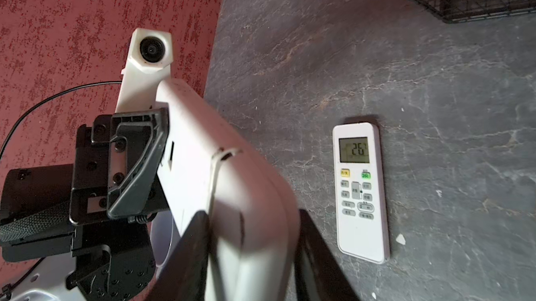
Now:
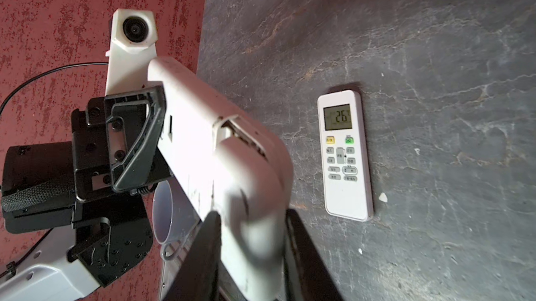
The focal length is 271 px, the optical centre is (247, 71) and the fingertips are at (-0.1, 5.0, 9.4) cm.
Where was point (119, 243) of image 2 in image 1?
[120, 273]
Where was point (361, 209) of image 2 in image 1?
[376, 250]
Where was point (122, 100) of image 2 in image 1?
[128, 119]
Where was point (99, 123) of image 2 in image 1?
[103, 141]
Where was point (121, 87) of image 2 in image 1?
[130, 105]
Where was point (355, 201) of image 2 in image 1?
[370, 240]
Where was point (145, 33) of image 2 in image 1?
[161, 54]
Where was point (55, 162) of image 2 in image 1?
[54, 188]
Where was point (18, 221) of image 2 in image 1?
[15, 249]
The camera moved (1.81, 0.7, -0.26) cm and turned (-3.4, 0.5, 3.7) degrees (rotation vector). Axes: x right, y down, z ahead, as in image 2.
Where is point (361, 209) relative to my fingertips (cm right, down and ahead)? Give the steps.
Same point in image 1: (376, 250)
Lens distortion: small
With the camera's turn undone = (376, 250) rotated by (3.4, -0.5, -3.7) degrees = (379, 219)
Shift in x = 379 - 361 = 18 px
Pixels from centre = 379 - 247 = 132 px
Depth = (focal length · move right - pixels from centre · move ahead) / shift = (271 · 1.81 - 132 · (-0.26)) / 18 = (490.51 - (-34.32)) / 18 = 524.83 / 18 = 29.2 cm
Right of the camera ≈ 12.3 cm
Down from the camera ≈ 14.0 cm
From the fingertips = (right, down, depth) - fingertips = (12.3, 14.0, 29.2) - (-0.1, 5.0, 9.4) = (12.4, 9.0, 19.8) cm
Between the fingers? no
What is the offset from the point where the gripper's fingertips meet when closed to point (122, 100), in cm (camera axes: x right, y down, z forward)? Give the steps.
Same point in image 1: (128, 119)
Lens distortion: small
With the camera's turn undone = (128, 119) rotated by (3.4, -0.5, -3.7) degrees = (129, 110)
Shift in y = 110 - 100 = 10 px
Pixels from centre = 110 - 71 = 39 px
Depth = (focal length · move down - pixels from centre · move ahead) / shift = (271 · 0.7 - 39 · (-0.26)) / 10 = (189.7 - (-10.14)) / 10 = 199.84 / 10 = 20.0 cm
Right of the camera = (x - centre x) · depth / focal length = (122 - 247) · 20.0 / 271 = -9.2 cm
Down from the camera = (y - centre y) · depth / focal length = (100 - 71) · 20.0 / 271 = 2.1 cm
From the fingertips = (right, down, depth) - fingertips = (-9.2, 2.1, 20.0) - (-0.1, 5.0, 9.4) = (-9.1, -2.9, 10.6) cm
Between the fingers? no
